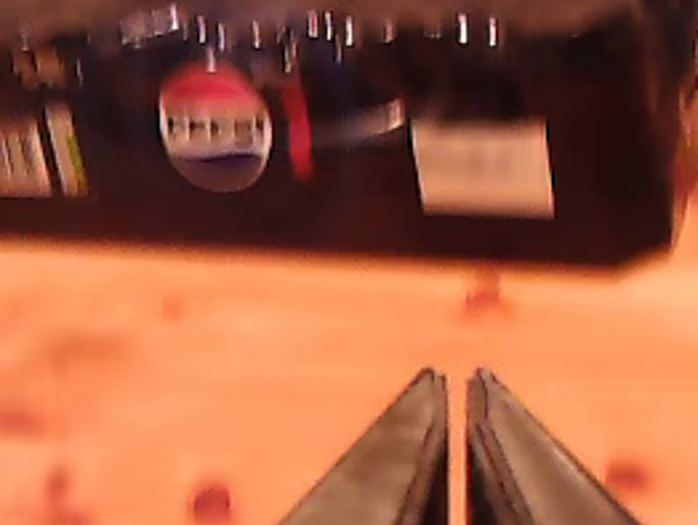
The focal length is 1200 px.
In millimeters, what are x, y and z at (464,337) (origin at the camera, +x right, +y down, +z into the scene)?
(49, 31, 510)

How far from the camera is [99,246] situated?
63.7 cm

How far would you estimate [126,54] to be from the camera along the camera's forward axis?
56.4cm

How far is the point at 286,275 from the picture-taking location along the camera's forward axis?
22.88 inches

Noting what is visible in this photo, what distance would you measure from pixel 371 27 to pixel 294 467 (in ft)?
0.607

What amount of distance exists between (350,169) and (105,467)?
16.2 centimetres

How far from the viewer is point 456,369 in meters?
0.494

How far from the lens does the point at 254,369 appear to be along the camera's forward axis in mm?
524

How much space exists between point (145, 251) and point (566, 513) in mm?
543

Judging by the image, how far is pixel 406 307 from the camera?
21.11 inches

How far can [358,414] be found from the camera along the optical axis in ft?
1.586

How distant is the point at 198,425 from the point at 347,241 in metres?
0.115

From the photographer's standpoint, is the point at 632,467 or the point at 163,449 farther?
the point at 163,449

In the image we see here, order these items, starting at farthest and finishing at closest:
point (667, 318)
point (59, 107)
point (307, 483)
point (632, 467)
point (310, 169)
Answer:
1. point (59, 107)
2. point (310, 169)
3. point (667, 318)
4. point (307, 483)
5. point (632, 467)

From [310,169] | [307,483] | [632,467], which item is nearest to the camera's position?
[632,467]

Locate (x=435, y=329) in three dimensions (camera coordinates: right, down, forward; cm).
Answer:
(3.7, 2.9, 52.0)

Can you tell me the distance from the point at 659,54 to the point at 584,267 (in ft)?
0.322

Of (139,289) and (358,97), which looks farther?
(139,289)

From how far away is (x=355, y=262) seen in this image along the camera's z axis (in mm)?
575

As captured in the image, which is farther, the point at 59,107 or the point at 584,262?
the point at 59,107

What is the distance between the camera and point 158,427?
1.657ft

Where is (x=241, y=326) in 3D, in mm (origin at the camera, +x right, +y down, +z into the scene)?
(-48, 28, 552)

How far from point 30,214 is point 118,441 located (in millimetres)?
182
